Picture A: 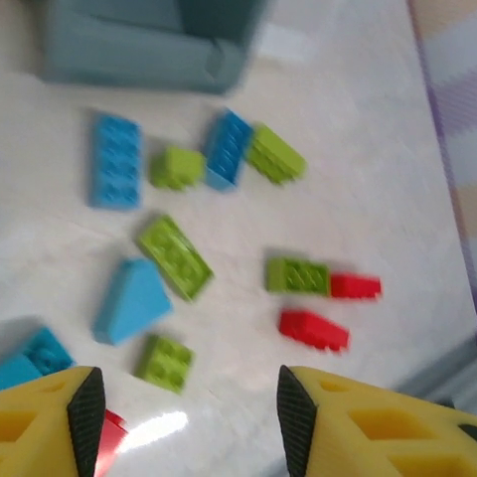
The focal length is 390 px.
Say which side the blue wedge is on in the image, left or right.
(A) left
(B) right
A
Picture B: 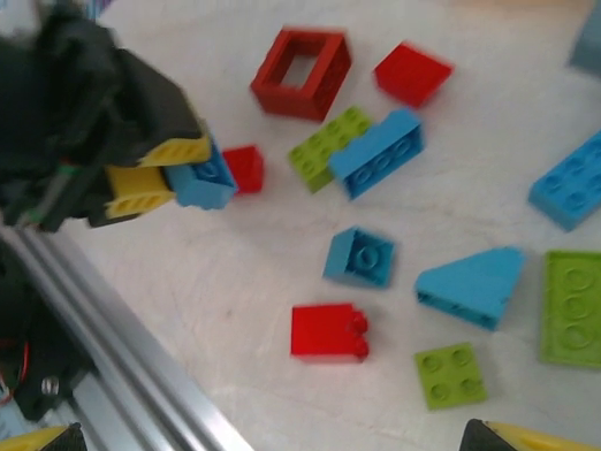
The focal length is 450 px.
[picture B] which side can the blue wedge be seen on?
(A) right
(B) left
A
